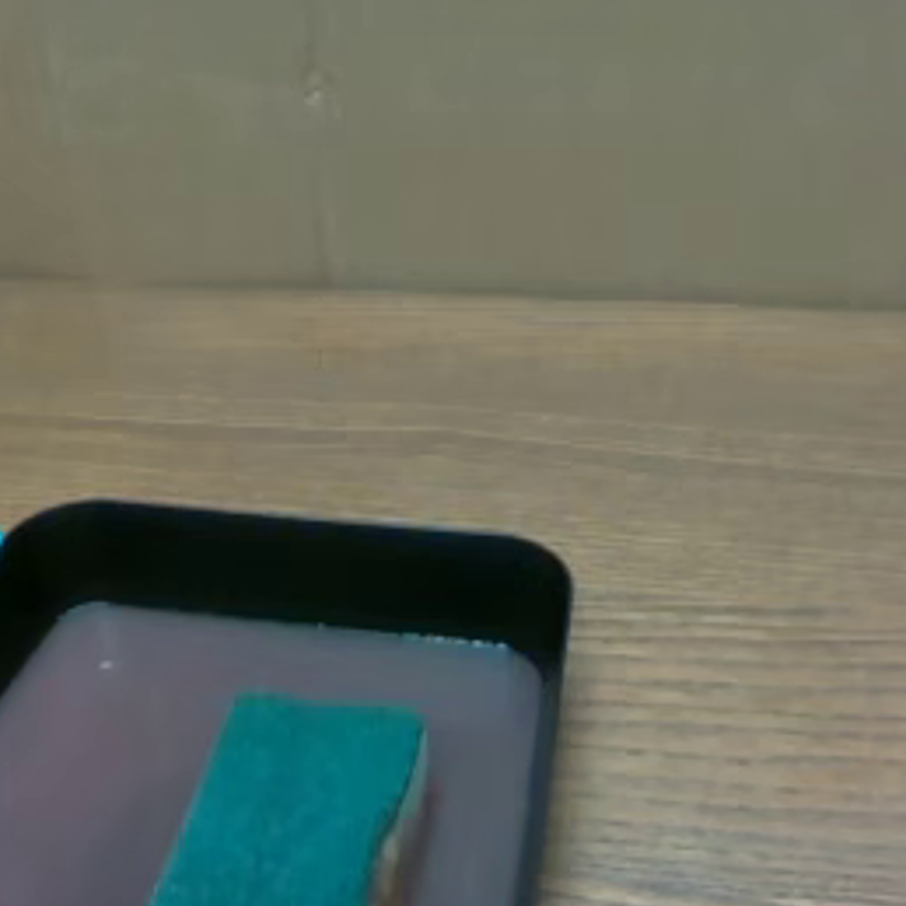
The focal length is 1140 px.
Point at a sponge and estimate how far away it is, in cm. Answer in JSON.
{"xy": [274, 890], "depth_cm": 25.6}
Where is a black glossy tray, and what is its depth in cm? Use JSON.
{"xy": [218, 568], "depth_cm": 38.3}
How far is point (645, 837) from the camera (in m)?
0.30
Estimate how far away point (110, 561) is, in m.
0.39
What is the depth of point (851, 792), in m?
0.31
